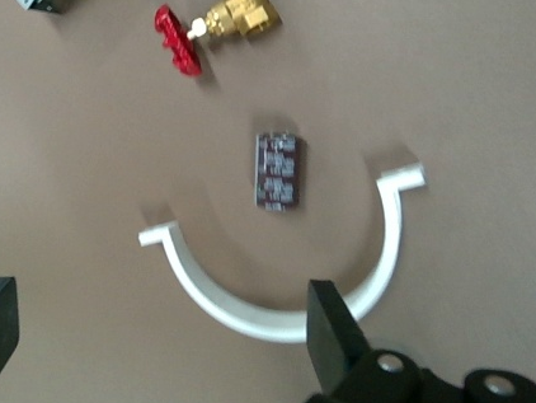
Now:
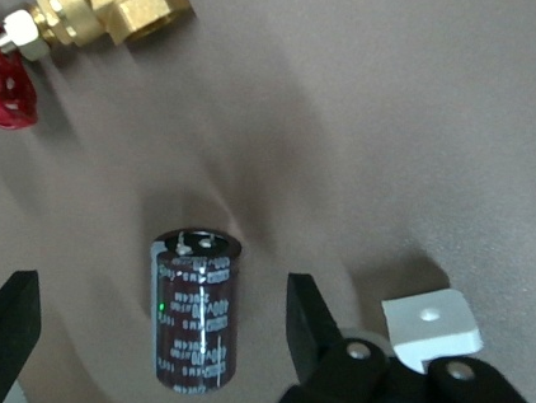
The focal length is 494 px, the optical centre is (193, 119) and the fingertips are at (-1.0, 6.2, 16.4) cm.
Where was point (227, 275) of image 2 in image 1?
[294, 147]
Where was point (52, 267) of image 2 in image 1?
[202, 154]
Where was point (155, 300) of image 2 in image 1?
[257, 164]
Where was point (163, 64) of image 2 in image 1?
[265, 47]
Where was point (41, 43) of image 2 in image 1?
[207, 35]
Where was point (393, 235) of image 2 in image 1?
[386, 136]
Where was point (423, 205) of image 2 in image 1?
[402, 118]
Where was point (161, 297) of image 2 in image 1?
[259, 160]
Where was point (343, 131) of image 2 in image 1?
[358, 81]
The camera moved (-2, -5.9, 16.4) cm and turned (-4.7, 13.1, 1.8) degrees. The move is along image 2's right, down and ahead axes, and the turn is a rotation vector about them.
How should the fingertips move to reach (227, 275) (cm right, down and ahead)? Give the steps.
Same point in image 1: (294, 147)
Lens distortion: small
Corrected for the turn = (294, 147) rotated by (4.7, -13.1, -1.8) degrees = (180, 105)
Disparity in y = 105 − 275 = -170 px
Pixels from centre = 105 − 119 = -14 px
Depth = (focal length × move down − pixels from centre × move ahead) / disparity = (494 × (-5.9) − (-14) × 16.4) / (-170) = (-2914.6 − (-229.6)) / (-170) = -2685 / (-170) = 15.8 cm
Right of the camera = (x − centre x) × depth / focal length = (227 − 193) × 15.8 / 494 = 1.1 cm
Down from the camera = (y − centre y) × depth / focal length = (275 − 119) × 15.8 / 494 = 5.0 cm
From the fingertips = (right, down, depth) − fingertips = (1.1, 5.0, 15.8) − (-1.0, 6.2, 16.4) = (2.1, -1.2, -0.6) cm
Would closing now pinch that exact spot? maybe
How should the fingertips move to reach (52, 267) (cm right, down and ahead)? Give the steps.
Same point in image 1: (202, 154)
Lens distortion: small
Corrected for the turn = (202, 154) rotated by (4.7, -13.1, -1.8) degrees = (88, 115)
Disparity in y = 115 − 267 = -152 px
Pixels from centre = 115 − 119 = -4 px
Depth = (focal length × move down − pixels from centre × move ahead) / disparity = (494 × (-5.9) − (-4) × 16.4) / (-152) = (-2914.6 − (-65.6)) / (-152) = -2849 / (-152) = 18.7 cm
Right of the camera = (x − centre x) × depth / focal length = (52 − 193) × 18.7 / 494 = -5.3 cm
Down from the camera = (y − centre y) × depth / focal length = (267 − 119) × 18.7 / 494 = 5.6 cm
From the fingertips = (right, down, depth) − fingertips = (-5.3, 5.6, 18.7) − (-1.0, 6.2, 16.4) = (-4.3, -0.6, 2.3) cm
Would closing now pinch that exact spot? no
